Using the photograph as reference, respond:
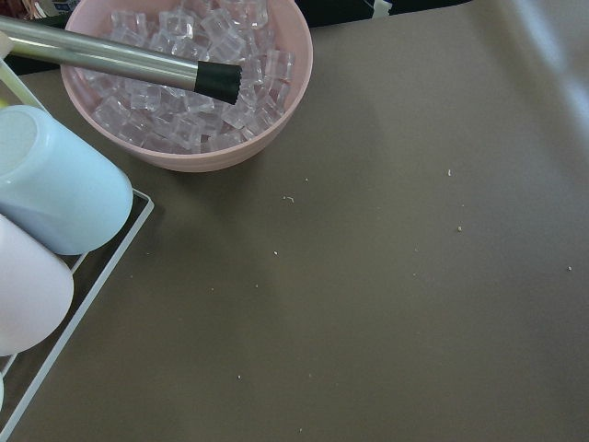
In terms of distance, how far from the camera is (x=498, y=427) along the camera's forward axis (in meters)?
0.363

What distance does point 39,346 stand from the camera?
35.0 cm

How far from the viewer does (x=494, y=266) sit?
0.408 metres

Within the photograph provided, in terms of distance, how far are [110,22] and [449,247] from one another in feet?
1.208

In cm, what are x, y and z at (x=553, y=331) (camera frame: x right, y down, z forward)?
(23.9, 10.0, 39.3)

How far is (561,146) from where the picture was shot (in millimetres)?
457

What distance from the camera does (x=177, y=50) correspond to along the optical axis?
0.379m

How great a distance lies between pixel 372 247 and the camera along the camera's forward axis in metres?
0.403

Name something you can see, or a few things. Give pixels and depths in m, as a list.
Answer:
- ice bowl (189, 124): 0.368 m

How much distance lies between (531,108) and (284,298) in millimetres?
344

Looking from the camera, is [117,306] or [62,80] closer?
[117,306]

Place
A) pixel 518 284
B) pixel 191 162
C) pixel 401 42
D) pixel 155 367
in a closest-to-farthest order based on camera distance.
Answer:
pixel 191 162
pixel 155 367
pixel 518 284
pixel 401 42

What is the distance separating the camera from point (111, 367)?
35.1 centimetres

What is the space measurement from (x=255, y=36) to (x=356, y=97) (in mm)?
123

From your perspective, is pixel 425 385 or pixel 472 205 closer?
pixel 425 385

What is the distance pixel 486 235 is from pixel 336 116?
19.1 centimetres

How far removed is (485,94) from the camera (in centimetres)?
46.9

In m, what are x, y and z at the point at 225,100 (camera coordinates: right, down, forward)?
(-0.058, -0.102, 0.356)
